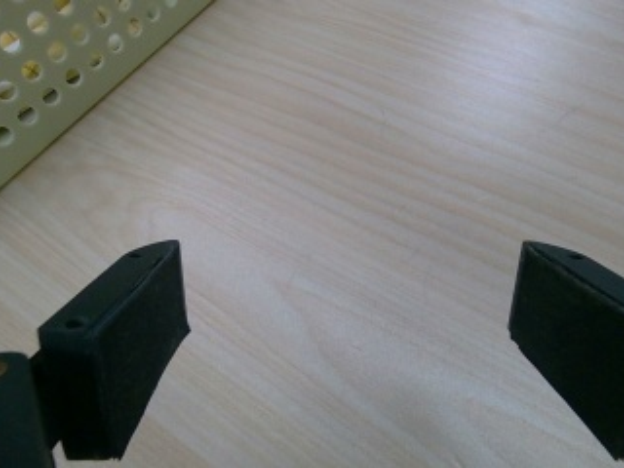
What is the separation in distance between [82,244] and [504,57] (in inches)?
9.50

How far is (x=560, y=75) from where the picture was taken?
0.751ft

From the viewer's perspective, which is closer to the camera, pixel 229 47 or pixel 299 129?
pixel 299 129

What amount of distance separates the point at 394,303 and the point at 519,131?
0.113 metres

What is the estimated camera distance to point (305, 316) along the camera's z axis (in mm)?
172

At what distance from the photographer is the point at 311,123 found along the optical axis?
0.221 metres

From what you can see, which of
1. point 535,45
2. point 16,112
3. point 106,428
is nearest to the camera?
point 106,428

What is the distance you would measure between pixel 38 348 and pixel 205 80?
0.522 ft

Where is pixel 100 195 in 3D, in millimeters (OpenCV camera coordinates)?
(-103, -19, 206)

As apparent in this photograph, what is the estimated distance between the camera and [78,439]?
0.219ft

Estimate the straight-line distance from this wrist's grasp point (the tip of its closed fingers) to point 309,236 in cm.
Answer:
7.7

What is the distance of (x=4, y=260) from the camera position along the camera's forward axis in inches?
7.56

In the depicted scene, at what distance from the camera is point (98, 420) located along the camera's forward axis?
66mm

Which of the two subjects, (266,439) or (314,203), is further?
(314,203)

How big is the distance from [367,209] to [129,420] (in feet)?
0.463

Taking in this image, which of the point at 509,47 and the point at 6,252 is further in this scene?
the point at 509,47

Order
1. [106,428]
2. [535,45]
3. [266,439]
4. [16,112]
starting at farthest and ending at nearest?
[535,45] → [16,112] → [266,439] → [106,428]

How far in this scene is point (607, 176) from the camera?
19.7 centimetres

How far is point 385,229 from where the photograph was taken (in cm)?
18.9

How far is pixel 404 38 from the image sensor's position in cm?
24.9

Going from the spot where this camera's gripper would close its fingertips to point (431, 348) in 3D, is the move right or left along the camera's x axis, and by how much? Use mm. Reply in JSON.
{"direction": "right", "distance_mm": 38}

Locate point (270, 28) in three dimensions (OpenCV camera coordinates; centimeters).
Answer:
(-2.6, -12.7, 26.0)

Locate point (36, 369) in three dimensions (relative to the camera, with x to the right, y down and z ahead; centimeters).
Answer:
(-4.2, 2.1, 6.4)

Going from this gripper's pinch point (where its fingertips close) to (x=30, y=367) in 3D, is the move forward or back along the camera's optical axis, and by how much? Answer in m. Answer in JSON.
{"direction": "back", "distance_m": 0.050}

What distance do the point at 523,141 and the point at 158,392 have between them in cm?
20.0

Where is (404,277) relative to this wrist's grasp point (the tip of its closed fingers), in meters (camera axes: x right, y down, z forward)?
(0.031, 0.012, 0.065)

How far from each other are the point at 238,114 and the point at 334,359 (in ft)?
0.452
